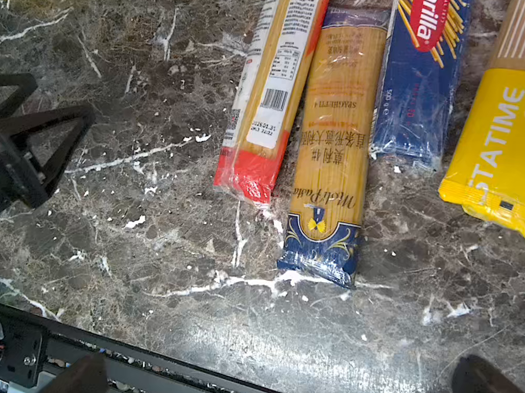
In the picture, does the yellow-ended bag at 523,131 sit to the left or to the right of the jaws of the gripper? right
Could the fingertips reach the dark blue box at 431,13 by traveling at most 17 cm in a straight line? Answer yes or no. no
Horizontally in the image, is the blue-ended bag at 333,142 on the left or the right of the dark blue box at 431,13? left
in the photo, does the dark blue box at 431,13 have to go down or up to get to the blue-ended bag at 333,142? down
